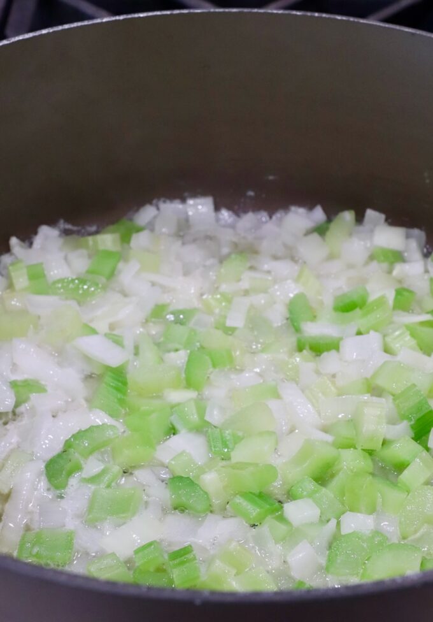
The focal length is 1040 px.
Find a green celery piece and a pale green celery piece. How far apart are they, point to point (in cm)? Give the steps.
Green celery piece: at (353, 552), depth: about 27.0 cm
Pale green celery piece: at (392, 562), depth: about 26.4 cm
Offset in the image plane: about 0.9 cm
Depth offset = 27.0 - 26.4 = 0.6 cm
Total distance = sqrt(offset in the image plane^2 + depth offset^2) = sqrt(0.9^2 + 0.6^2) = 1.1 cm
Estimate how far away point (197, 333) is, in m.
0.336
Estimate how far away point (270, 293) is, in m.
0.353
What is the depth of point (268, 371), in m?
0.327
